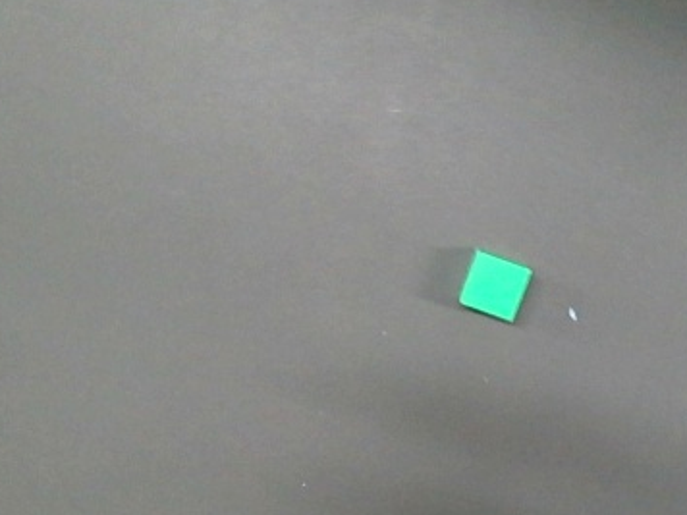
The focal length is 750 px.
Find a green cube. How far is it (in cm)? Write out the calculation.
Location: (494, 284)
Edges: (467, 276), (523, 296)
Size in the image = √((523 - 467)² + (296 - 276)²) = 59 px
Physical size ≈ 3.9 cm
Depth = focal length × physical size / size in the image = 750 × 3.9 / 59 = 49.6 cm
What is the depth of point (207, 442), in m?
0.53
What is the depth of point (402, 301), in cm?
50.9
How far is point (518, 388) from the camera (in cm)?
51.9
